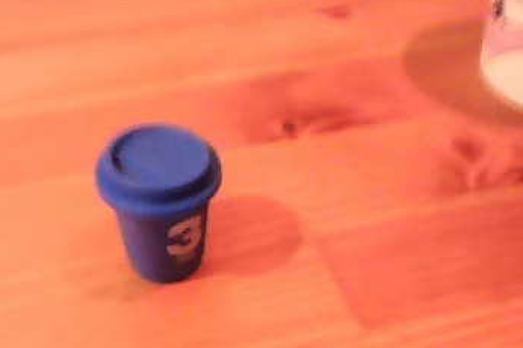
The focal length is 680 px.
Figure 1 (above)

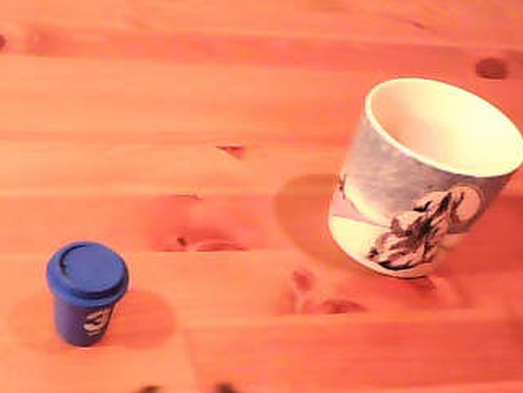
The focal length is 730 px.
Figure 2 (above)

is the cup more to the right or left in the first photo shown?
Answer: left
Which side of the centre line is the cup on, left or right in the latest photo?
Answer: right
